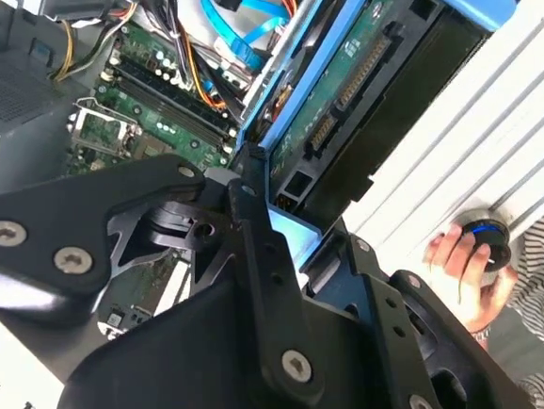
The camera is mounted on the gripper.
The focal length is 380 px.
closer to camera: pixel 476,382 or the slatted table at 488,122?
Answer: pixel 476,382
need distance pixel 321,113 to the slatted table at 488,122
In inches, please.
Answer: 15.0
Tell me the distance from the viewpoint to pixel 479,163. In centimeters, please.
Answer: 44.5
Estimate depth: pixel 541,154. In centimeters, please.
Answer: 43.5
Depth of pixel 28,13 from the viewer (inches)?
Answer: 15.1
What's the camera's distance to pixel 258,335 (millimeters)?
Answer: 66
